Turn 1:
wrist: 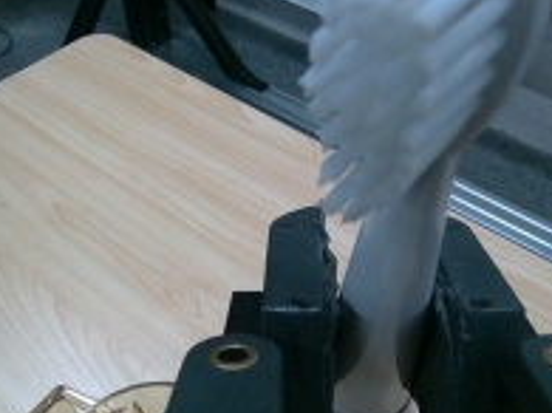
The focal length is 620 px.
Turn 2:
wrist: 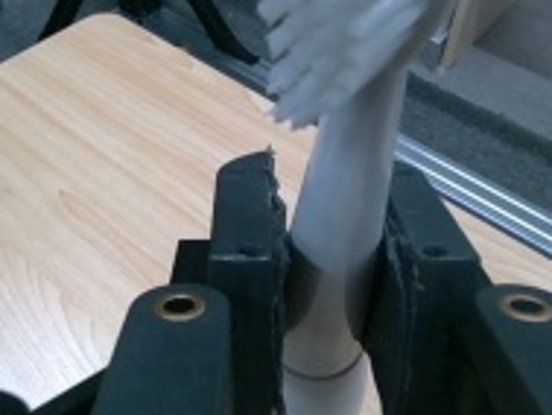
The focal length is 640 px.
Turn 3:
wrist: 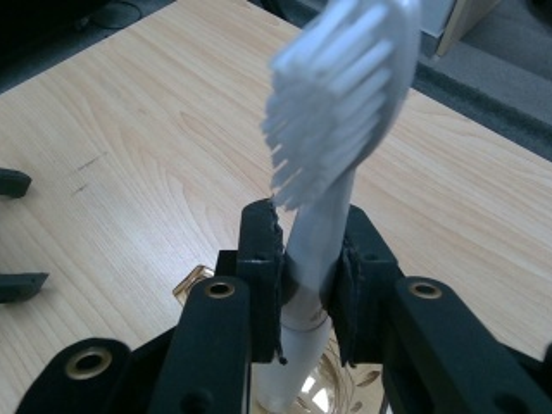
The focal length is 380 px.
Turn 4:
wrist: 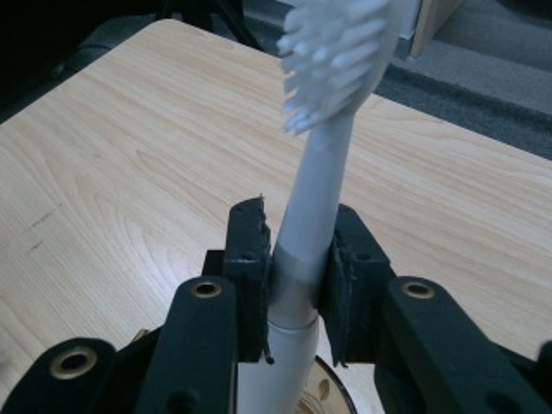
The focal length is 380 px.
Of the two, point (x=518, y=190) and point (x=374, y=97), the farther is point (x=374, y=97).
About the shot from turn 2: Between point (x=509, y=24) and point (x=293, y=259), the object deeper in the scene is point (x=509, y=24).
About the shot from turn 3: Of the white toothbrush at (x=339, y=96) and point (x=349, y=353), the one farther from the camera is point (x=349, y=353).
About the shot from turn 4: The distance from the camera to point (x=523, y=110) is 1.15 m.
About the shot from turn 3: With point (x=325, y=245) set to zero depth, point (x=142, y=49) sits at 0.33 m.
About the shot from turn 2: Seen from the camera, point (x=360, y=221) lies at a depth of 0.08 m.
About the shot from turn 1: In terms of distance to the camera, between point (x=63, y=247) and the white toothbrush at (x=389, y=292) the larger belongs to point (x=63, y=247).
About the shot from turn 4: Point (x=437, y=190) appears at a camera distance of 0.29 m.
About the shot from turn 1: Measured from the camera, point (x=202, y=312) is 0.40 m away.
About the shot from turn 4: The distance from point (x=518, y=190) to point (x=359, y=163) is 0.12 m.
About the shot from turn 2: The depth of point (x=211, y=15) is 1.45 m.
